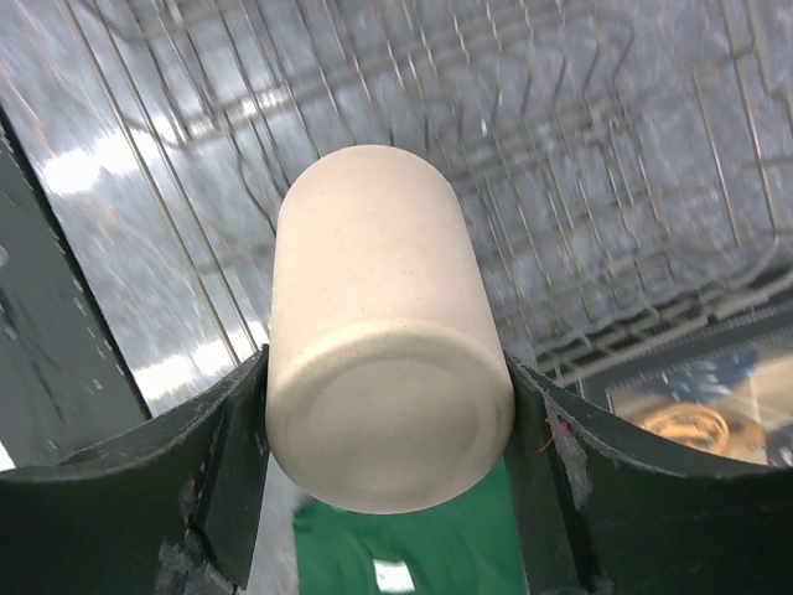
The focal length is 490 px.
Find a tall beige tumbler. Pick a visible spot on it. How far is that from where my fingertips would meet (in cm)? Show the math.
Where the fingertips would meet: pixel (388, 366), depth ≈ 14.9 cm
Tall beige tumbler: pixel (392, 405), depth ≈ 11.9 cm
Ahead = object depth - fingertip depth = 11.9 - 14.9 = -3.0 cm
Right of the fingertips ≈ 0.1 cm
Down from the fingertips ≈ 0.5 cm
Straight-line distance = √(ahead² + right² + down²) = √((-3.0)² + 0.1² + 0.5²) = 3.0 cm
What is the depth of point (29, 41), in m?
0.362
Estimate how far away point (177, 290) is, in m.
0.400
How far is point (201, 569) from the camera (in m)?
0.085
